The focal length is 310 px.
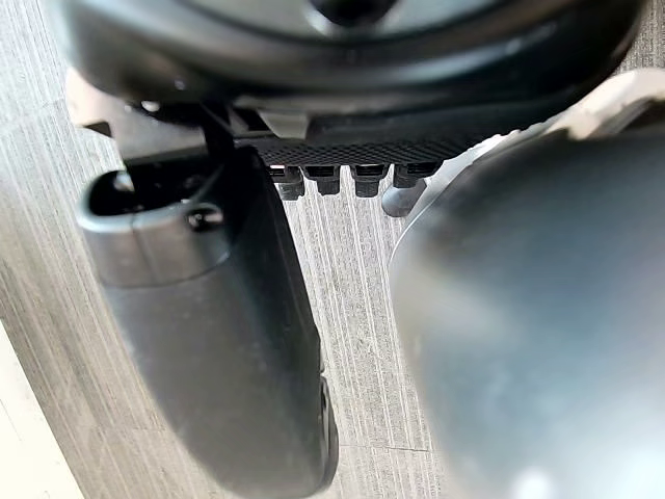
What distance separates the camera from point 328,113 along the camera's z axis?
0.051 meters

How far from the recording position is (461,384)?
104 mm

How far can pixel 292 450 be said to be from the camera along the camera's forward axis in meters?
0.066

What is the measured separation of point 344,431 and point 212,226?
2.933 feet

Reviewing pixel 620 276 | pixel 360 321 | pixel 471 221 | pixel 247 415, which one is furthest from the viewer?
pixel 360 321

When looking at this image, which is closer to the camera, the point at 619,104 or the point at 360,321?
the point at 619,104

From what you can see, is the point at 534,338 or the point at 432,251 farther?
the point at 432,251

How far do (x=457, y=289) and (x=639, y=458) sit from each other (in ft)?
0.206

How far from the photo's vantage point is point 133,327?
0.048m

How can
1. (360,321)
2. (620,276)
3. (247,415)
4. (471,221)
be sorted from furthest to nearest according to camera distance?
(360,321) → (471,221) → (620,276) → (247,415)

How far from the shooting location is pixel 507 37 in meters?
0.041

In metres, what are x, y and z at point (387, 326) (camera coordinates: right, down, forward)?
(0.109, 0.165, 0.714)

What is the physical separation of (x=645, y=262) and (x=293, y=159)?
0.102 metres

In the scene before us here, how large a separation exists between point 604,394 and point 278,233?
89 millimetres

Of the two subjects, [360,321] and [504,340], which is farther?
[360,321]

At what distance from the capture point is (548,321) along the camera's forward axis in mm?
94

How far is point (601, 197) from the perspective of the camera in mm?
105

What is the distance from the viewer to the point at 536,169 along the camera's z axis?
4.97 inches

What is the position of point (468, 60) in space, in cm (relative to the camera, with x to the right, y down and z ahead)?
(1.8, -2.6, 4.3)

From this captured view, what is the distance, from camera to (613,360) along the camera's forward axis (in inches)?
3.18

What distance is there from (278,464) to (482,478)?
2.52 inches

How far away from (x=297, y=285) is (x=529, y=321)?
0.240ft

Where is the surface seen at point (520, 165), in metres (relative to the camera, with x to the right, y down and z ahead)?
(0.076, -0.037, 0.132)
